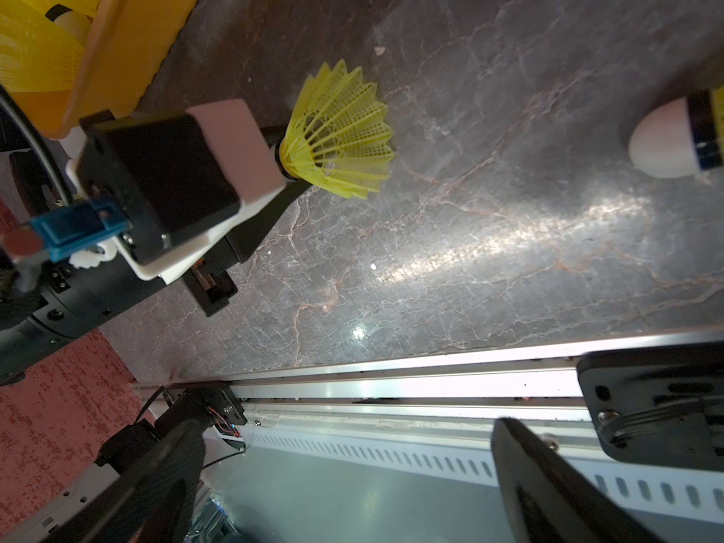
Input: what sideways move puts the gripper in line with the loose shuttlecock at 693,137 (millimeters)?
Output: 119 millimeters right, approximately.
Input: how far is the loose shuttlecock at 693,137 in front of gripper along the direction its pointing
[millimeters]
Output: Estimated 51 millimeters.
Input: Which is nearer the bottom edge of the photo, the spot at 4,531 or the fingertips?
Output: The spot at 4,531 is closer to the bottom edge than the fingertips.
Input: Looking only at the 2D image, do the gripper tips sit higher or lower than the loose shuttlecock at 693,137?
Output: In the 2D image, the gripper tips appear lower than the loose shuttlecock at 693,137.
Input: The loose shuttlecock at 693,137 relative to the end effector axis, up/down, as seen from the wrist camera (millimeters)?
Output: Go 78 millimeters up.
